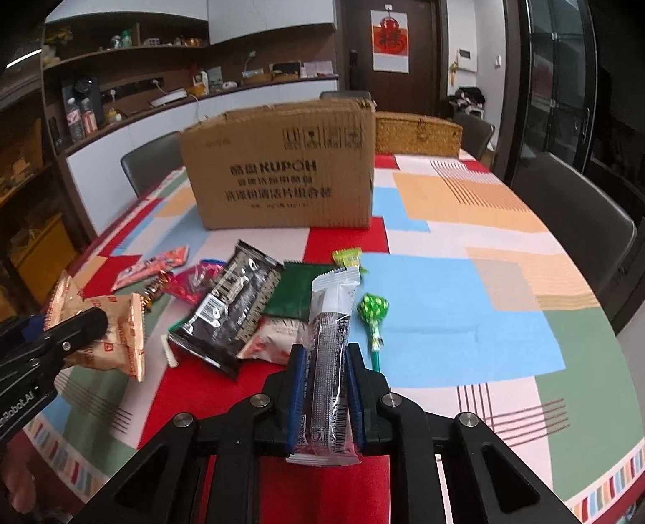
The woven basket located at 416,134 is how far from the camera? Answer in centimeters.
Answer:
~55.3 centimeters.
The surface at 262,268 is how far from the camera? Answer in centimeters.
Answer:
~24.0 centimeters.
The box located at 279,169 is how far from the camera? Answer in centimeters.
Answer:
~27.5 centimeters.
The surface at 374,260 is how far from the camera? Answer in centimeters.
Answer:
~27.4 centimeters.
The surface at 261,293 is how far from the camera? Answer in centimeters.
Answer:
~22.4 centimeters.
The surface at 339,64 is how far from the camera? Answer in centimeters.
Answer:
~174.8 centimeters.
